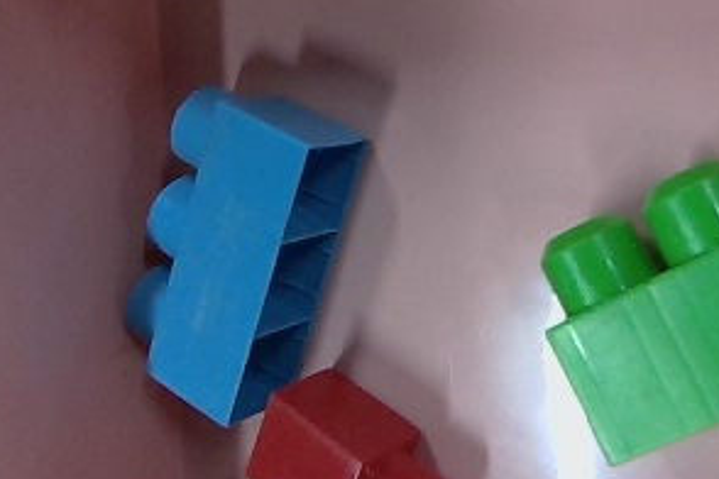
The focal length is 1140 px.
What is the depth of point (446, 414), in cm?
35.1
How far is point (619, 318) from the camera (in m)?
0.292
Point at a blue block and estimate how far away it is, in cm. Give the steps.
Pixel: (245, 226)
Edges: (190, 402), (280, 102)
Size in pixels = √((280 − 190)² + (402 − 102)²) = 313 px
Actual size ≈ 9.7 cm
Depth = focal length × actual size ÷ size in pixels = 1140 × 9.7 ÷ 313 = 35.3 cm
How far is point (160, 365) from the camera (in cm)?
35.9
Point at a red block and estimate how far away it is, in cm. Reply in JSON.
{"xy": [333, 458], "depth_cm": 33.5}
